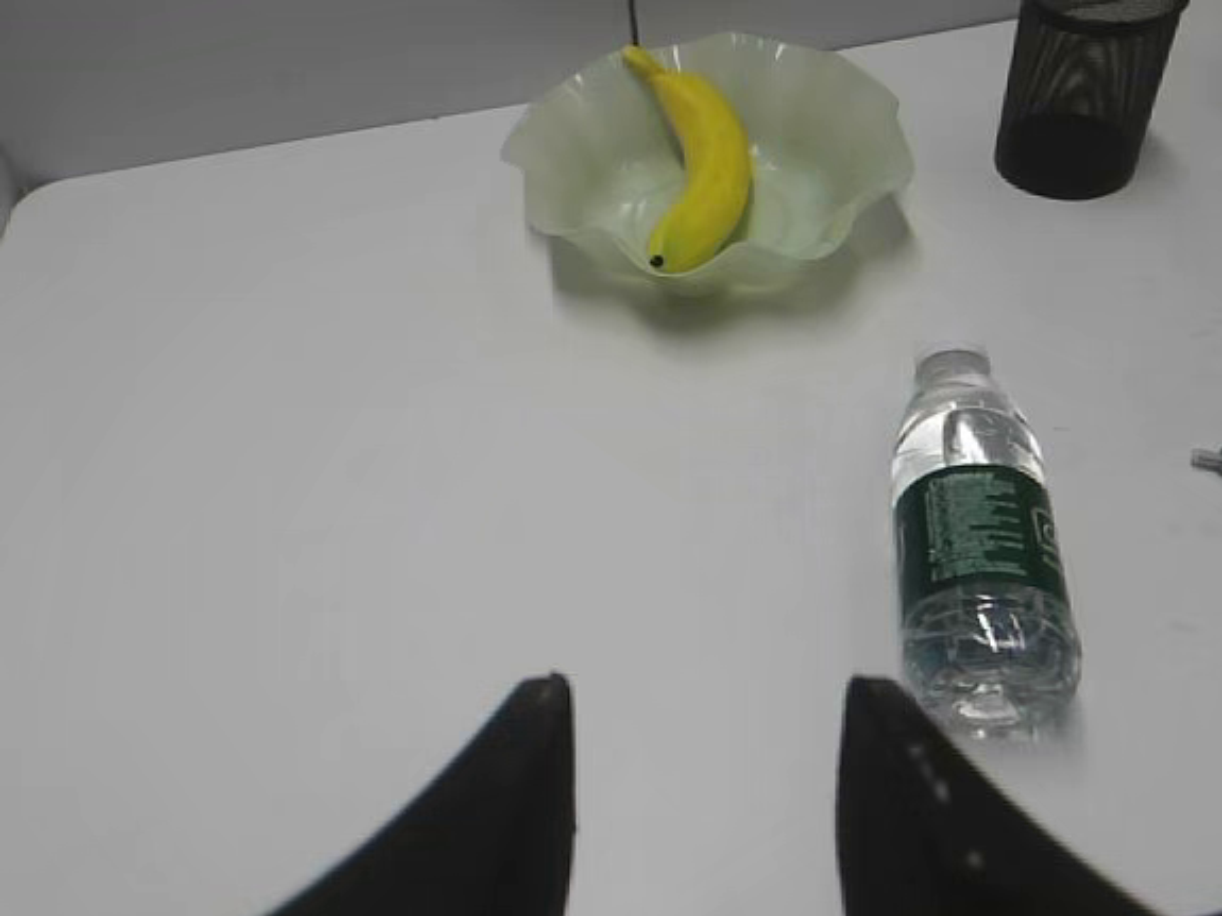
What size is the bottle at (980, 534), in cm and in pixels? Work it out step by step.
Real span ≈ 15.4 cm
Endpoints: (965, 349), (997, 732)
Apparent span = sqrt((997 - 965)^2 + (732 - 349)^2) = 384 px
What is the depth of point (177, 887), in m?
0.360
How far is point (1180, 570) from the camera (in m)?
0.417
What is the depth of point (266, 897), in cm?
35.6
